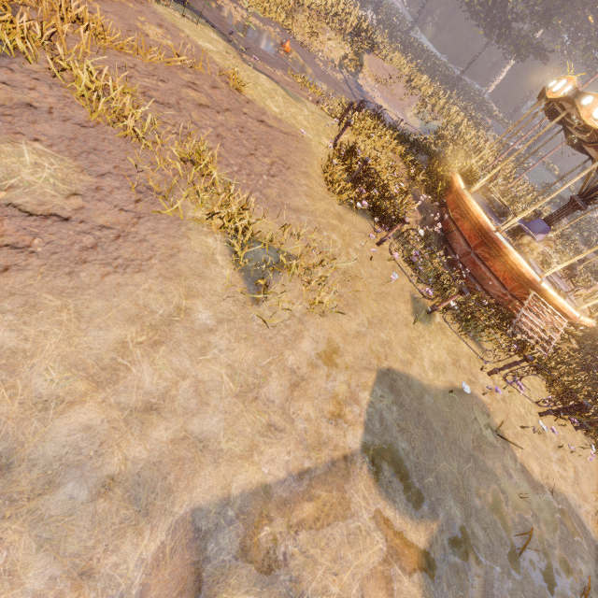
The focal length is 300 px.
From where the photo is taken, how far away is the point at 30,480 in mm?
2113

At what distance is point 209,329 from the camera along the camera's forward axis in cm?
357

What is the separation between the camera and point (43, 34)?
460 centimetres

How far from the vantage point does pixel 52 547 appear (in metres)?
2.04

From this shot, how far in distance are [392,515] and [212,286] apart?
11.8ft

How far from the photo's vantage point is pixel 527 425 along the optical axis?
6676 mm

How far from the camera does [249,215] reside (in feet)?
16.9

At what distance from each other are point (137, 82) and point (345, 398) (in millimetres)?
6406

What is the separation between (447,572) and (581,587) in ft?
10.9

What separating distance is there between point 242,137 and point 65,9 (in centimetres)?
352

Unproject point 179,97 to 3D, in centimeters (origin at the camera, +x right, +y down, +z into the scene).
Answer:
(-232, -392, 582)

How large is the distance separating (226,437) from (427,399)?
375 centimetres

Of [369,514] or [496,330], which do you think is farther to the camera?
[496,330]

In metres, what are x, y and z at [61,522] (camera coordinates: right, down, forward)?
(-1.68, 1.58, 2.12)

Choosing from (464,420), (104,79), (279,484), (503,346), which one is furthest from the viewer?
(503,346)

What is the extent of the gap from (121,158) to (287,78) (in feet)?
33.2

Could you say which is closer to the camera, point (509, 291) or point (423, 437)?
point (423, 437)

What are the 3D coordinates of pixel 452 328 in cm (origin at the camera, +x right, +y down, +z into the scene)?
(369, 71, 718)

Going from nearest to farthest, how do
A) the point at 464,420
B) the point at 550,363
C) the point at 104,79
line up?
1. the point at 104,79
2. the point at 464,420
3. the point at 550,363

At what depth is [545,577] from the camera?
4496 millimetres

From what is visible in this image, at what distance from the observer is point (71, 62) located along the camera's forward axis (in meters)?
4.29

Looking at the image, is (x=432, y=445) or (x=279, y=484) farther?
(x=432, y=445)

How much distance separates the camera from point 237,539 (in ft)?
8.64
